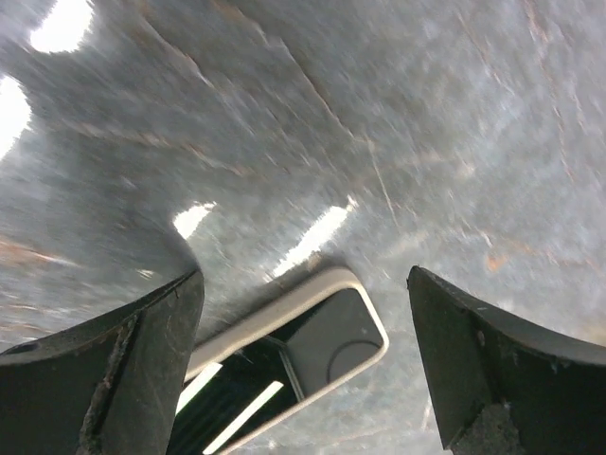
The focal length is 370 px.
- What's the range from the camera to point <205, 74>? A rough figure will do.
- Its depth is about 11 cm.
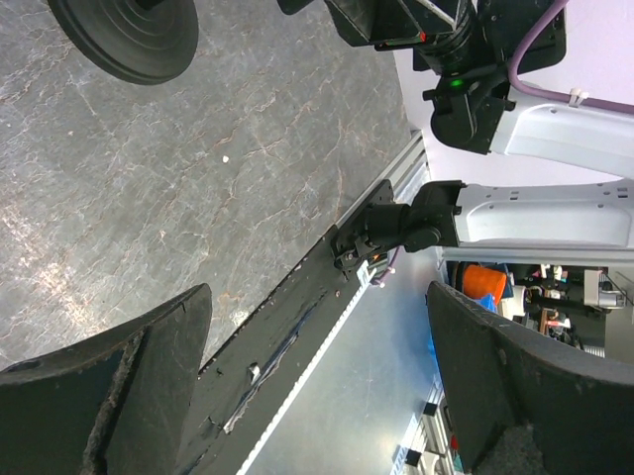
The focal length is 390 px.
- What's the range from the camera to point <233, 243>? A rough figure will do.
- Its depth is about 38 cm.
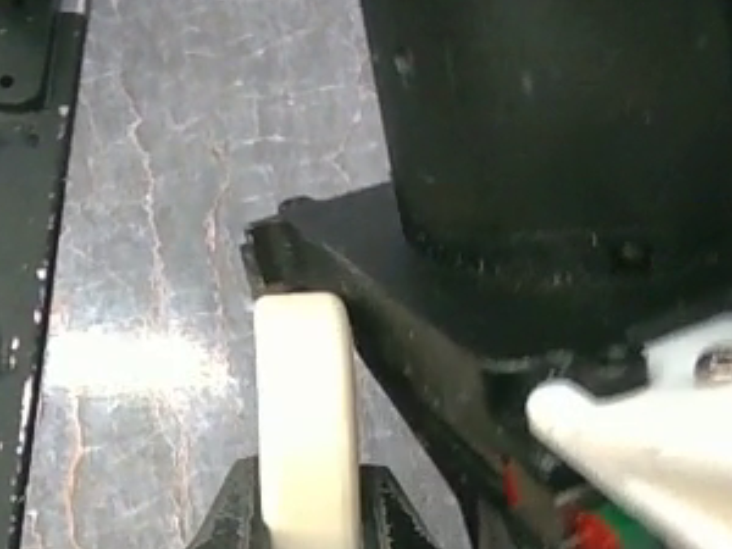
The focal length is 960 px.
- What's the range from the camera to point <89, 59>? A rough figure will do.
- Its depth is about 43 cm.
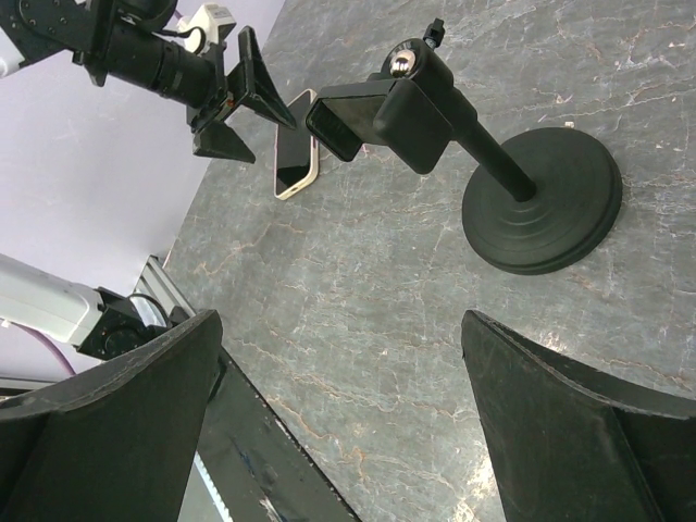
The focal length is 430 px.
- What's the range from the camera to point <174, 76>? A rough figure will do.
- Its depth is about 45 cm.
